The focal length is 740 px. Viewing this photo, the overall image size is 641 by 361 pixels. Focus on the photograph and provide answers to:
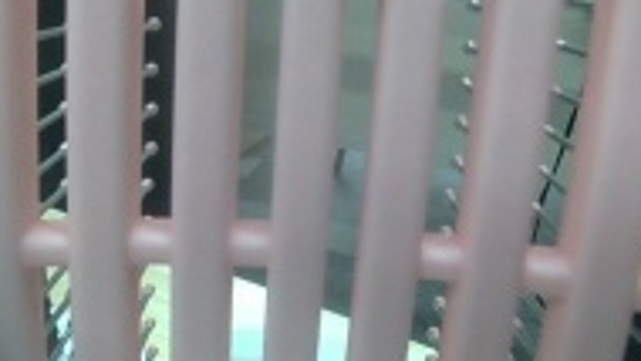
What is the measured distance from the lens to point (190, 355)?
69mm

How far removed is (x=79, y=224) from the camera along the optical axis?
0.065m

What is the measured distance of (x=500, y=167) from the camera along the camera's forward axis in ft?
0.218

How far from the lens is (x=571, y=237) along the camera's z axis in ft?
0.228

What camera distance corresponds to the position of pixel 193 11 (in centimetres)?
6.2

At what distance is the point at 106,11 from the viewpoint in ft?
0.204

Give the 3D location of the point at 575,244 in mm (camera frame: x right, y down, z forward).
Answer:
(23, 6, 69)

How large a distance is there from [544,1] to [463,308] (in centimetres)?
2.8

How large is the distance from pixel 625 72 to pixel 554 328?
2.4cm

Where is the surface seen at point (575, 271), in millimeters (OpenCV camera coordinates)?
(23, 8, 69)

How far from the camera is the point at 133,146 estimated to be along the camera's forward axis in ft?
0.214

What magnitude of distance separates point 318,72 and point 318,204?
1.2cm

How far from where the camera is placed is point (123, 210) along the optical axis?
0.066 m

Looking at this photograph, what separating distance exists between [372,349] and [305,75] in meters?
0.026
